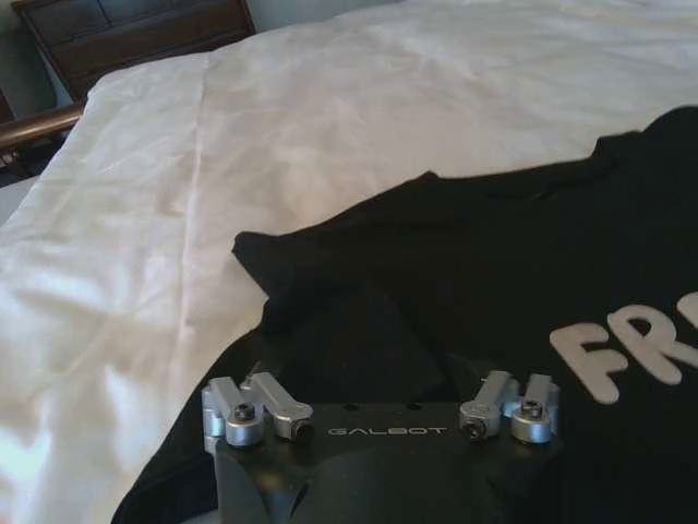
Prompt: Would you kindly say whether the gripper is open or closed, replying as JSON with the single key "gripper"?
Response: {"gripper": "open"}

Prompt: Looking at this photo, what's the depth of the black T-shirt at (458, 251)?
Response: Roughly 313 mm from the viewpoint.

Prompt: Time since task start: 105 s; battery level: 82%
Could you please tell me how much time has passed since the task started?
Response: 105 seconds have passed since the task started.

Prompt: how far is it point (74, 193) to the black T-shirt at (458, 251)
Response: I'd say 535 mm.

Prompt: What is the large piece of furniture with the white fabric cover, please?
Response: A bed

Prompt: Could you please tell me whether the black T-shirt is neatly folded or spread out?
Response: Spread out

